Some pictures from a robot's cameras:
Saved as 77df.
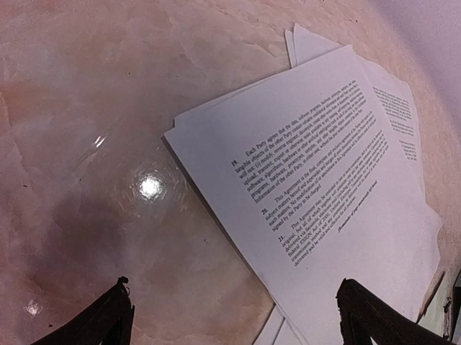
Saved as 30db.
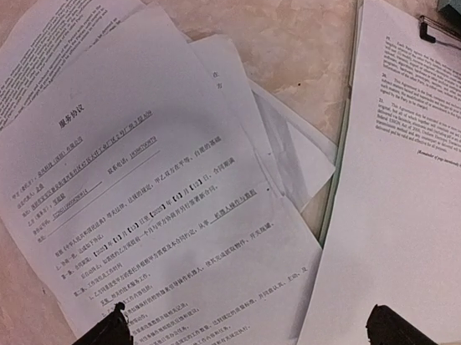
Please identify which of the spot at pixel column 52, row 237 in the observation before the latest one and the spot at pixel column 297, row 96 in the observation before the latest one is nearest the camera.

the spot at pixel column 52, row 237 in the observation before the latest one

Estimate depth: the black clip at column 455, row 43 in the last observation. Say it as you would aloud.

twenty-one centimetres

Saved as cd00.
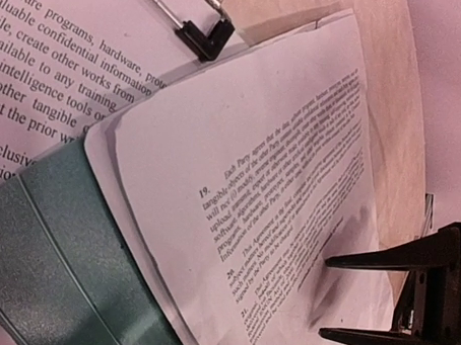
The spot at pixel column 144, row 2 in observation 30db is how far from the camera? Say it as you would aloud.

twenty-one centimetres

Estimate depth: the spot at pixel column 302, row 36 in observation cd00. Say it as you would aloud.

seventeen centimetres

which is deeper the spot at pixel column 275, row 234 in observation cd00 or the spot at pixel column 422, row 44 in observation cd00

the spot at pixel column 422, row 44 in observation cd00

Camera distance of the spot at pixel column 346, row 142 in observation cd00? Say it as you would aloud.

twenty-two centimetres

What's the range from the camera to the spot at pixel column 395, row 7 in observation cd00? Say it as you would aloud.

thirty-six centimetres

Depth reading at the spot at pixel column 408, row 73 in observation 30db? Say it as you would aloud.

twenty-one centimetres

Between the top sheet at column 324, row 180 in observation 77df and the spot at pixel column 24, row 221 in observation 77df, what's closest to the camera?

the spot at pixel column 24, row 221 in observation 77df

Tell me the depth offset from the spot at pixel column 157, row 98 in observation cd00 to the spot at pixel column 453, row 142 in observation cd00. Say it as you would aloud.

forty-six centimetres

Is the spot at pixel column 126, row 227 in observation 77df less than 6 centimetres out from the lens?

no

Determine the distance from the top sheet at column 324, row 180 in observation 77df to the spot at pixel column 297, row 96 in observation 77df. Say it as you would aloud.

seven centimetres

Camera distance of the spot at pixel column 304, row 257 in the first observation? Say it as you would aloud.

sixteen centimetres

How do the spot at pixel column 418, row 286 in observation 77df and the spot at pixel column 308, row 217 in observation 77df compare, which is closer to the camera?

the spot at pixel column 308, row 217 in observation 77df

